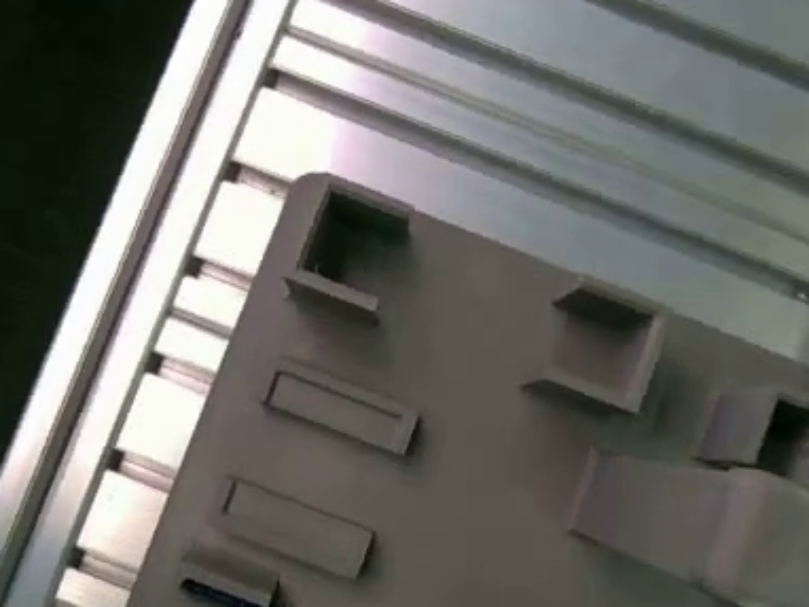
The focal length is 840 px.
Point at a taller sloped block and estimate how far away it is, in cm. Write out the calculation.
Position in the image: (714, 529)
Edges: (694, 583), (742, 470)
Size in the image = √((742 − 694)² + (583 − 470)²) = 123 px
True size ≈ 2.7 cm
Depth = focal length × true size / size in the image = 840 × 2.7 / 123 = 18.4 cm
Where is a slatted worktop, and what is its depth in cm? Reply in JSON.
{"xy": [640, 62], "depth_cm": 32.6}
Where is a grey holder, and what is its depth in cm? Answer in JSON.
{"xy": [492, 485], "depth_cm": 31.2}
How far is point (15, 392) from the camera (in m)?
1.115
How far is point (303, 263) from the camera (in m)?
0.278
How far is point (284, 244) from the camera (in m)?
0.316
